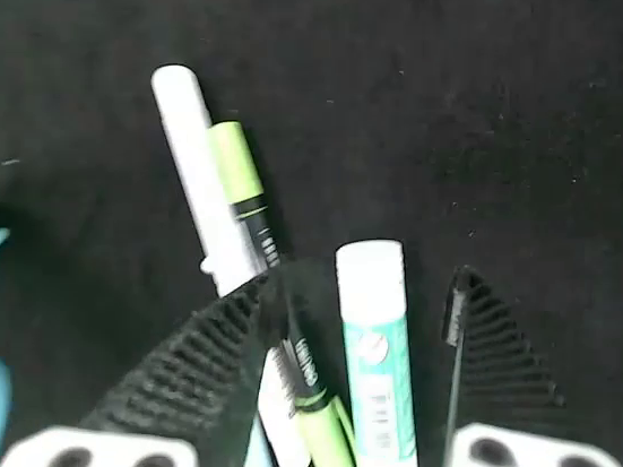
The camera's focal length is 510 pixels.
Q1. What's the z-distance of the highlighter at (234,169) from the camera?
(A) 3.8 cm (B) 16.3 cm (C) 7.9 cm (D) 33.9 cm
A1. B

Q2. How far is the glue stick at (372,379) from the surface at (587,94)?
(A) 2.0 cm (B) 6.2 cm (C) 10.9 cm (D) 3.5 cm
A2. C

Q3. So how far away from us is the white pen at (201,192) in this picture?
(A) 16.4 cm (B) 23.9 cm (C) 11.3 cm
A3. A

Q4. Any idea how far the white pen at (201,192) is from the highlighter at (234,169)?
A4. 1.3 cm.

